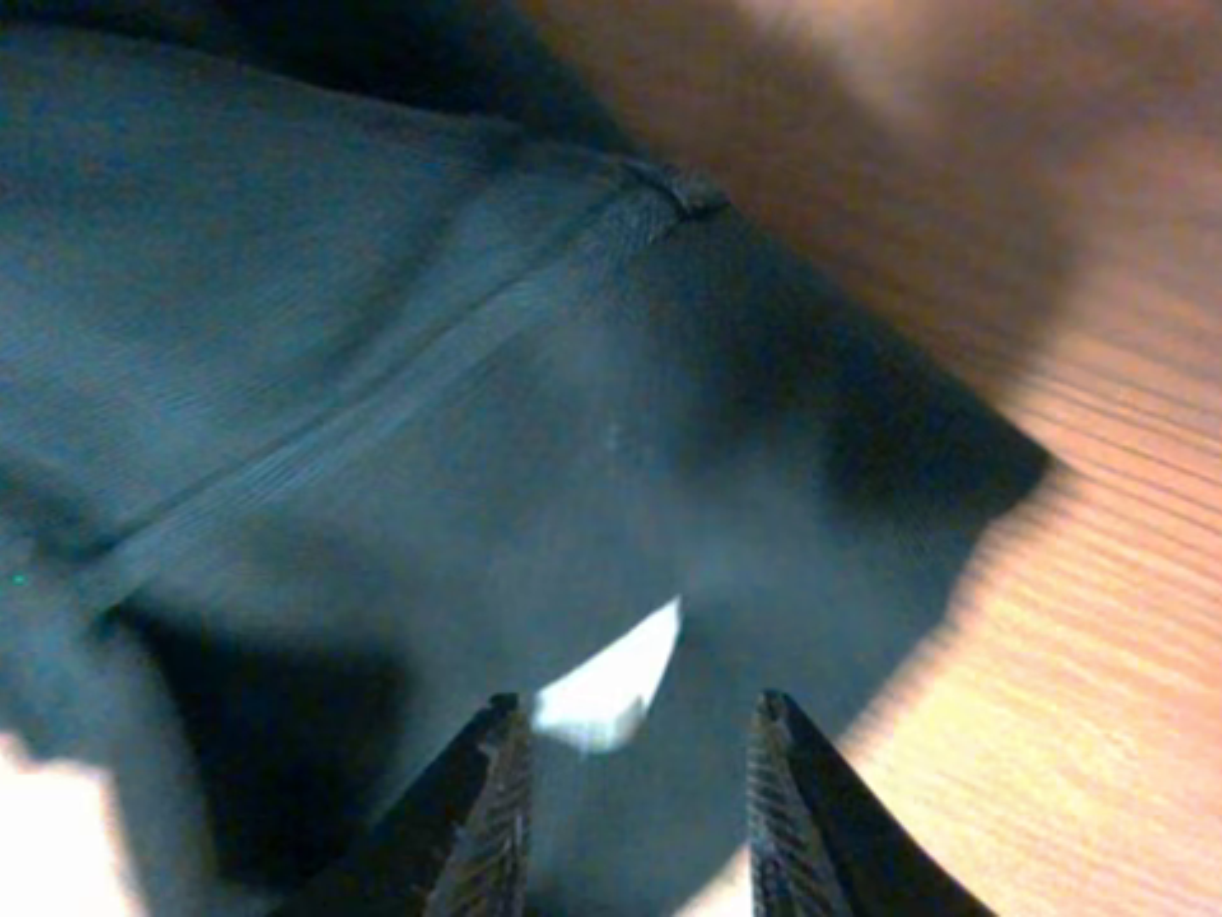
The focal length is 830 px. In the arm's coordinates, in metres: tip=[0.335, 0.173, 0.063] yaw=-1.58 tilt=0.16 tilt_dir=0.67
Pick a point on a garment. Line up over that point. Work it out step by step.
Garment: pixel (347, 385)
Where the gripper would land: (680, 524)
Offset right in the image ≈ -0.062 m
Offset up in the image ≈ 0.026 m
Image right, in the arm's axes = (cos(yaw), sin(yaw)) = (cos(-1.58), sin(-1.58)) = (-0.009, -1.000)
Image up, in the arm's axes = (-sin(yaw), cos(yaw)) = (1.000, -0.009)
Move = offset right × image right + offset up × image up = -0.062 × (-0.009, -1.000) + 0.026 × (1.000, -0.009) = (0.027, 0.062) m
Target = tip + move = (0.335, 0.173) + (0.027, 0.062) = (0.362, 0.235) m
Length of the move = √(0.027² + 0.062²) = 0.068 m
Lined up before the move (within 0.02 m)? 0.068 ≥ 0.02, so no
